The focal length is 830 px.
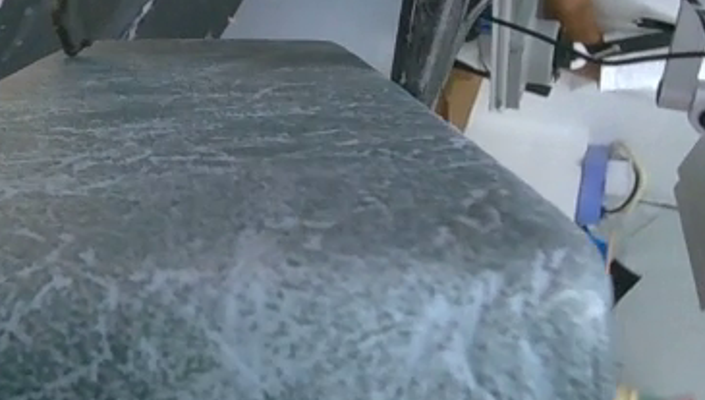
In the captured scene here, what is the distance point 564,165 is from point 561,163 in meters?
0.014

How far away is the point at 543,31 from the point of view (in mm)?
1421

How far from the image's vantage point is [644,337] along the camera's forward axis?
9.363 feet

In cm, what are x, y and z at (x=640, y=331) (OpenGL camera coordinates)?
(91.1, -41.8, -287.1)

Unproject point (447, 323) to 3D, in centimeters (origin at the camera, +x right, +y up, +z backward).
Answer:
(0.5, -0.7, -5.2)

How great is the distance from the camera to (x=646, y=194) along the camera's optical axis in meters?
3.120

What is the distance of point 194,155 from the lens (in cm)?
7.4

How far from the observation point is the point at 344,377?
5.1cm

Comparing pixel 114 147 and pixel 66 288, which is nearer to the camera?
pixel 66 288

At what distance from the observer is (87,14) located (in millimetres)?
153

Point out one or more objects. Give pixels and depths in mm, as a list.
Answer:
- blue-grey oblong case (134,271): 50 mm

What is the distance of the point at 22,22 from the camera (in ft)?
0.983

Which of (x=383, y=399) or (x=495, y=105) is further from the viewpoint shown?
(x=495, y=105)

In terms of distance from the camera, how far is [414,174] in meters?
0.069

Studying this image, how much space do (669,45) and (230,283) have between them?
0.898 meters

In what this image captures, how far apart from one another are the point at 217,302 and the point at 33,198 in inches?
0.82

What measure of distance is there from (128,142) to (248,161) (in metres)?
0.015

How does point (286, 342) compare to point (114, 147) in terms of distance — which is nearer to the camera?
point (286, 342)
